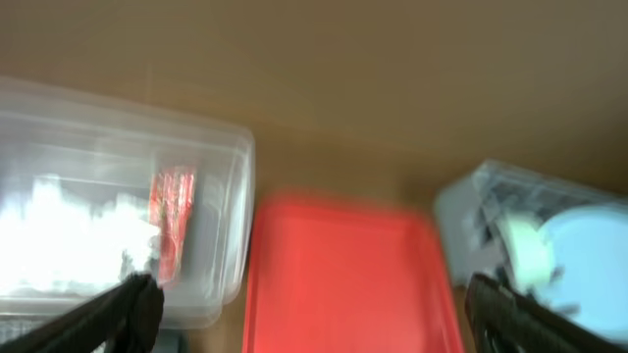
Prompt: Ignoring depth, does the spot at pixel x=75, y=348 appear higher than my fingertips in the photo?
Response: no

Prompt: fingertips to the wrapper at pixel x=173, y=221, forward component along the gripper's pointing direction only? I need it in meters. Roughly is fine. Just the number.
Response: 0.25

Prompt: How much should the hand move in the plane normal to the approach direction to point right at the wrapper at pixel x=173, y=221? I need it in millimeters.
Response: left 170, down 142

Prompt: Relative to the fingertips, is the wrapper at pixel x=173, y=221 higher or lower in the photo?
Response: higher

